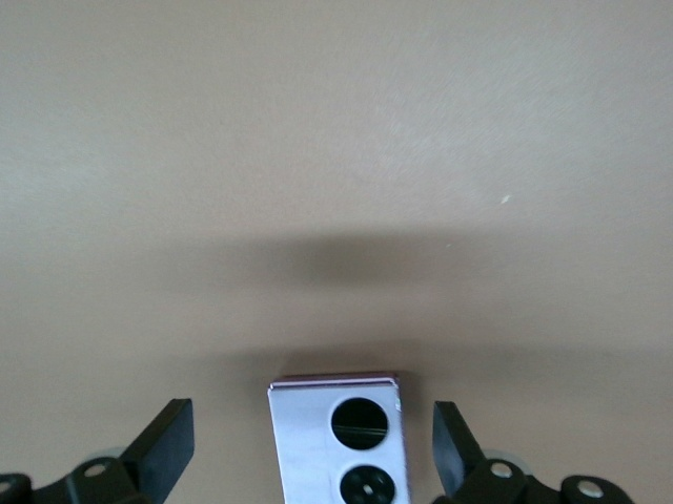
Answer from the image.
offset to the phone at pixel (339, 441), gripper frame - right: 0.4 inches; down: 1.7 inches; forward: 2.1 inches
